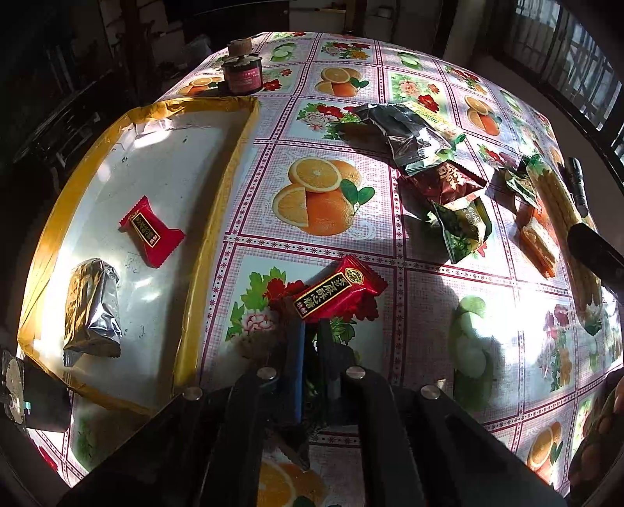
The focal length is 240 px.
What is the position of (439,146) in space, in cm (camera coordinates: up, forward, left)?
(12.2, 20.4, -13.4)

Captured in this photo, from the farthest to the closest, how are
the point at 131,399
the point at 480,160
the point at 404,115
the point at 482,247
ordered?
the point at 480,160
the point at 404,115
the point at 482,247
the point at 131,399

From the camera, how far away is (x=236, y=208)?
187 mm

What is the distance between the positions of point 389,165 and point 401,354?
0.572 feet

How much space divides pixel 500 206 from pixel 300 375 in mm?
270

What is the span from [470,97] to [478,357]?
1.402ft

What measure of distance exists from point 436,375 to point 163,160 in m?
0.323

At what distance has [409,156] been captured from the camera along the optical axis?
20.5cm

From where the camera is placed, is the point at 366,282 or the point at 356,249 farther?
the point at 356,249

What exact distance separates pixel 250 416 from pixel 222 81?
1.353 feet

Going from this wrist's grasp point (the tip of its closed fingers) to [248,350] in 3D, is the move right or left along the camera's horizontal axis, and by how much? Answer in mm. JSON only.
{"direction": "left", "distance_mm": 39}

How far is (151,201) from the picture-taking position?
188 millimetres

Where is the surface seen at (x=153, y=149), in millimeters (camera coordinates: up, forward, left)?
(138, 221, 192)

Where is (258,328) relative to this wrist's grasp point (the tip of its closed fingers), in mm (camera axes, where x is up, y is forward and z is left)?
(-6, 14, 33)

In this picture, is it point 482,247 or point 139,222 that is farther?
point 482,247

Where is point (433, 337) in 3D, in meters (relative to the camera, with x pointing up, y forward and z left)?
(-0.051, 0.143, -0.083)

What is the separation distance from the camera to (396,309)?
15.3cm

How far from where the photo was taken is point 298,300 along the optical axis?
0.447 ft

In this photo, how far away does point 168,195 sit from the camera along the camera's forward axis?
19.2cm

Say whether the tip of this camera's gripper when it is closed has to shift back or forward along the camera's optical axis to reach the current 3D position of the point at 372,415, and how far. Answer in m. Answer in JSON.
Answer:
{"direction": "back", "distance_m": 0.072}

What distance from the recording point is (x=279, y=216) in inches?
7.21

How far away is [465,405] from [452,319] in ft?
0.214

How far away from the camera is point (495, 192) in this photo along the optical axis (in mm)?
211

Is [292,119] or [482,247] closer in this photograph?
[482,247]

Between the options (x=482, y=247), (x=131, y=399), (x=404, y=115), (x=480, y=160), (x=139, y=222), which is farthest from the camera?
(x=480, y=160)

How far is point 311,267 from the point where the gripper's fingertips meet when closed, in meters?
0.047

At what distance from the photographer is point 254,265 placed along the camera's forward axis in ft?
0.538
